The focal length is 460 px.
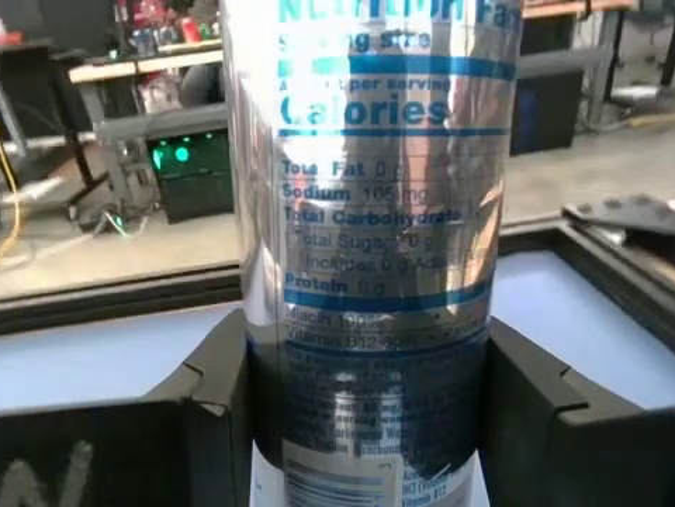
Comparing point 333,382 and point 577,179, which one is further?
point 577,179

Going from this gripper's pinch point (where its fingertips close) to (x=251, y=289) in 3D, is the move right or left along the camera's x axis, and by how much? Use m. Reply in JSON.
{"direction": "left", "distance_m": 0.023}

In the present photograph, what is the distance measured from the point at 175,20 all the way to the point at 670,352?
283.4 cm

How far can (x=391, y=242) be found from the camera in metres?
0.071

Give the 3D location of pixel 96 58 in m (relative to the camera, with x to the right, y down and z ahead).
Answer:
(-1.371, -1.106, 2.518)

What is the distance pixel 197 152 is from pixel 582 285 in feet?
8.166

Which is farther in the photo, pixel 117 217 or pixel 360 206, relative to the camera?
pixel 117 217

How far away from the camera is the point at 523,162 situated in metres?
2.623

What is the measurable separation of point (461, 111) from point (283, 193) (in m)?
0.030

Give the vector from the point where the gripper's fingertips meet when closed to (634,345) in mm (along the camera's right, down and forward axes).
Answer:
(130, 24, 103)

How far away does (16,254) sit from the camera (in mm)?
2323

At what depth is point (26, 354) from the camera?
0.254 metres

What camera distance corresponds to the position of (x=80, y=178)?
2.910 meters

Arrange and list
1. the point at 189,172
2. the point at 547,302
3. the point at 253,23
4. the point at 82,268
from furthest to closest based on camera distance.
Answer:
the point at 189,172
the point at 82,268
the point at 547,302
the point at 253,23

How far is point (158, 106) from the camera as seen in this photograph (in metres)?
2.533

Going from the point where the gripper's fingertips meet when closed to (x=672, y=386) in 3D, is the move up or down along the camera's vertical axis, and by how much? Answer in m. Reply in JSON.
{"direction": "down", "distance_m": 0.036}

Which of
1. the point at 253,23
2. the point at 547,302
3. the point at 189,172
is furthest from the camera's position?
the point at 189,172

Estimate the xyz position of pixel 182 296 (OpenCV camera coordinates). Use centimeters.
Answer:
(-9.9, 2.7, 28.7)

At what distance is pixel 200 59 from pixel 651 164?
7.910 feet

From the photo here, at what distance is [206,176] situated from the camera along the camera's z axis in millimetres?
2567

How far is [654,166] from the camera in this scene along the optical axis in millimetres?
2377

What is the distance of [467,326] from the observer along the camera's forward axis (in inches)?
3.11

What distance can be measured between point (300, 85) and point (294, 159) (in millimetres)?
11

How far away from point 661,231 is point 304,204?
274 mm

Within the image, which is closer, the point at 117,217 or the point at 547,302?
the point at 547,302

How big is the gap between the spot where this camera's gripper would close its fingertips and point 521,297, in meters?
0.169

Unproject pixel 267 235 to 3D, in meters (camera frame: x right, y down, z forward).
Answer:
(-0.012, -0.003, 0.076)
